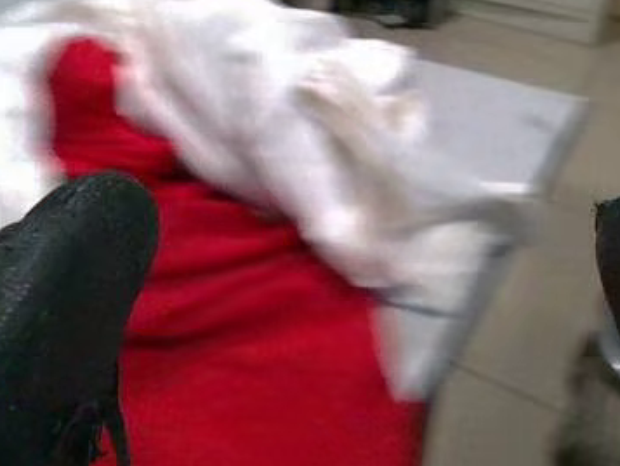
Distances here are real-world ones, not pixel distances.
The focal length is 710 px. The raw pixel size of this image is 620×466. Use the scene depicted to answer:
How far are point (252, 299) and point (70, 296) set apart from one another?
0.623 ft

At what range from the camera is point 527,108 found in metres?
0.428

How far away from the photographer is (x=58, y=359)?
70 mm

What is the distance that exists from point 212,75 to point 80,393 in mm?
230

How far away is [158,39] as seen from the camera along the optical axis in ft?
1.005

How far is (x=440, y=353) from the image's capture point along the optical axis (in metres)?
0.262

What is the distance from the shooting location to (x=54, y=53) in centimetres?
30.3

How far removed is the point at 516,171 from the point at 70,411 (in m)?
0.327

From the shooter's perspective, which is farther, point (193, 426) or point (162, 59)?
point (162, 59)

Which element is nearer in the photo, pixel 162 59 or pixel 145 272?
pixel 145 272

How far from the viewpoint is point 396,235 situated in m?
0.266

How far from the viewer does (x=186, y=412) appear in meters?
0.231

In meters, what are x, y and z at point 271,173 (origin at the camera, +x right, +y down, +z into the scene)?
(-0.015, -0.024, 0.278)

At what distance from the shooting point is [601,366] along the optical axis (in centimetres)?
66.5

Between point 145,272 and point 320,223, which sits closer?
point 145,272

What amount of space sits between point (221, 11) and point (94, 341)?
254mm

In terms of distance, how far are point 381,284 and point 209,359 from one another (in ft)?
0.222

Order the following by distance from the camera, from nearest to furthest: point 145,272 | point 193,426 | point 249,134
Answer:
1. point 145,272
2. point 193,426
3. point 249,134

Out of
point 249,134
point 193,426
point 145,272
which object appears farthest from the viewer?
point 249,134

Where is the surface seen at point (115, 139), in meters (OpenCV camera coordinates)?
(-0.083, -0.040, 0.299)

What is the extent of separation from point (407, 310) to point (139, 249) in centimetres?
19.0

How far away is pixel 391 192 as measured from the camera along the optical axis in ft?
0.872

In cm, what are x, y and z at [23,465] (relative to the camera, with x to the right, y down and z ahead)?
(-2.6, 2.1, 6.5)
